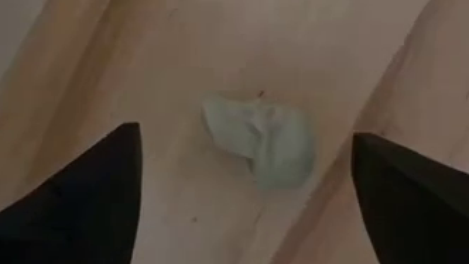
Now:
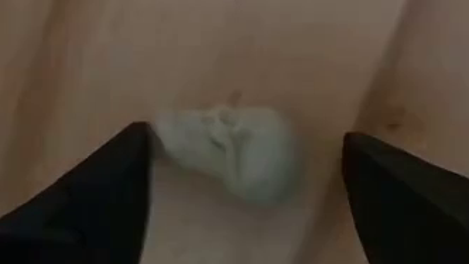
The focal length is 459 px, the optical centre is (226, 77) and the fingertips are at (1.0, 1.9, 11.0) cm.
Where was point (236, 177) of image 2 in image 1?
[268, 160]
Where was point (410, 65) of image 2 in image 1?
[404, 84]
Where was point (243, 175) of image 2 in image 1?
[274, 159]
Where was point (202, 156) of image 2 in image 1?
[238, 140]
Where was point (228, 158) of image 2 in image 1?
[262, 144]
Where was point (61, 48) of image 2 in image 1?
[116, 34]
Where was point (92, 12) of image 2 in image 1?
[150, 4]
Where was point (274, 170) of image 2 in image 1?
[298, 156]
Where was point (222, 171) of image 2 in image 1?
[254, 154]
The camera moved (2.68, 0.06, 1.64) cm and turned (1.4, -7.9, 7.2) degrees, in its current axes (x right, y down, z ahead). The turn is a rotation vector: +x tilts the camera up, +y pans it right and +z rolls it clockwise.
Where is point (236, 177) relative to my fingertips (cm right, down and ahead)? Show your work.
Match in image 1: (268, 160)
Lens distortion: small
Without the rotation = (268, 160) rotated by (-1.4, 7.9, -7.2) degrees = (344, 164)
Parallax in x = 344 - 236 = 108 px
Pixels from centre = 344 - 226 = 118 px
Depth = (focal length * move right - pixels from centre * move ahead) / parallax = (459 * 2.68 - 118 * 1.64) / 108 = (1230.12 - 193.52) / 108 = 1036.6 / 108 = 9.6 cm
Right of the camera = (x - centre x) * depth / focal length = (236 - 226) * 9.6 / 459 = 0.2 cm
Down from the camera = (y - centre y) * depth / focal length = (177 - 77) * 9.6 / 459 = 2.1 cm
Offset = (right, down, depth) - fingertips = (0.2, 2.1, 9.6) - (1.0, 1.9, 11.0) = (-0.8, 0.2, -1.4) cm
Between the fingers? yes
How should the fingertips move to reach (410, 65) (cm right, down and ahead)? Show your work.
Match in image 1: (404, 84)
Lens distortion: small
Without the rotation = (404, 84) rotated by (-1.4, 7.9, -7.2) degrees = (481, 68)
Parallax in x = 481 - 410 = 71 px
Pixels from centre = 481 - 226 = 255 px
Depth = (focal length * move right - pixels from centre * move ahead) / parallax = (459 * 2.68 - 255 * 1.64) / 71 = (1230.12 - 418.2) / 71 = 811.92 / 71 = 11.4 cm
Right of the camera = (x - centre x) * depth / focal length = (410 - 226) * 11.4 / 459 = 4.6 cm
Down from the camera = (y - centre y) * depth / focal length = (65 - 77) * 11.4 / 459 = -0.3 cm
Offset = (right, down, depth) - fingertips = (4.6, -0.3, 11.4) - (1.0, 1.9, 11.0) = (3.6, -2.2, 0.4) cm
Between the fingers? no
